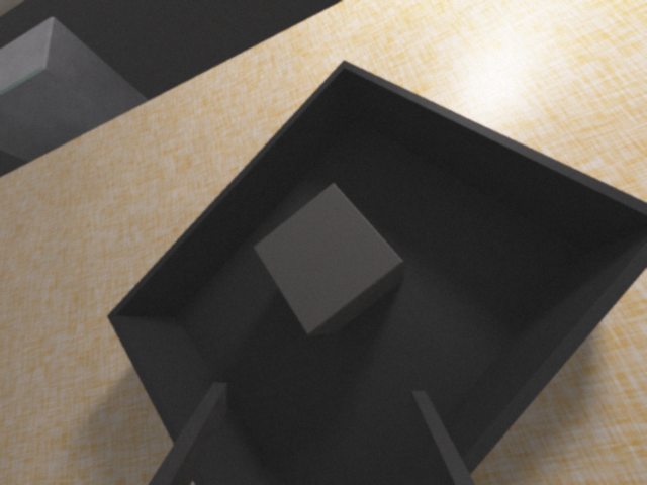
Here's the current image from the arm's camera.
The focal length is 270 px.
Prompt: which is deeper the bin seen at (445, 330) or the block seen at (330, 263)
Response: bin

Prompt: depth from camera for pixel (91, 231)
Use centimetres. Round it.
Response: 29

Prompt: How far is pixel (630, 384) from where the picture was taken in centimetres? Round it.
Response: 14

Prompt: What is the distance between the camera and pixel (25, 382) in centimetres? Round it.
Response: 26

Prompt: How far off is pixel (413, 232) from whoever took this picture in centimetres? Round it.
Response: 19

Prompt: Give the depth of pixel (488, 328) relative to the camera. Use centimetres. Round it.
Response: 16

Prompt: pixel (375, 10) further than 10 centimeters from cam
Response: Yes.

